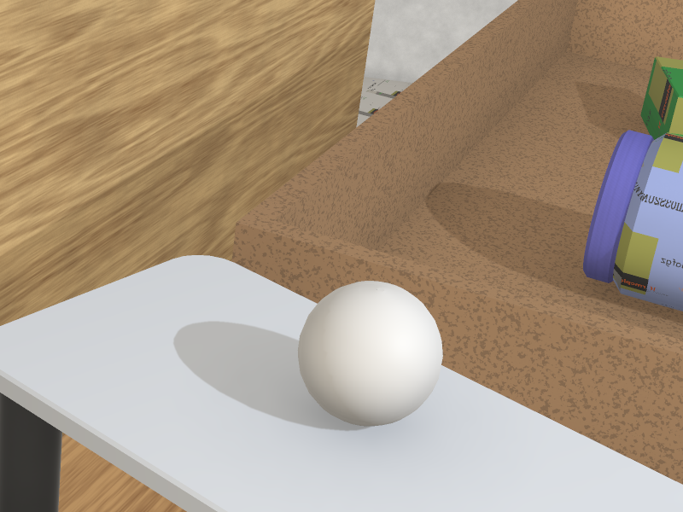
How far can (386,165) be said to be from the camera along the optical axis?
0.637 m

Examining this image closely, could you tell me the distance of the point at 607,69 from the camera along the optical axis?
1005 mm

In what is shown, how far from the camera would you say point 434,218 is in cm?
71.1

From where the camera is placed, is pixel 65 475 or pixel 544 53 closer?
pixel 65 475

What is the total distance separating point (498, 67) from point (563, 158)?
69mm

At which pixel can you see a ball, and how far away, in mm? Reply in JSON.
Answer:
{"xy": [370, 353], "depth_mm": 371}

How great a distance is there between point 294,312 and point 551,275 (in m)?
0.245

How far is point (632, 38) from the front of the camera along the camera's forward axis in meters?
1.013

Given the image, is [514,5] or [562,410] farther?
[514,5]

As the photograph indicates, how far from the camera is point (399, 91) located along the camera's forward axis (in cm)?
374.6

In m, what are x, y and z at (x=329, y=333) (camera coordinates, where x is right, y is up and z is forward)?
(-0.004, -0.022, 0.376)

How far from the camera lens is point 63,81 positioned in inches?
29.78

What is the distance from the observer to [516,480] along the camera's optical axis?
1.253ft

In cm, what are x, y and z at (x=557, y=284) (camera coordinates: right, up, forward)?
(10.7, -1.4, 65.8)

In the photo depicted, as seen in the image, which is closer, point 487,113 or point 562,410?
point 562,410

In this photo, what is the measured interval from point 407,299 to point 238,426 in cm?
6.2

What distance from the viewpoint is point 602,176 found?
0.801 m

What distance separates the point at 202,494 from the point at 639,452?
187 millimetres
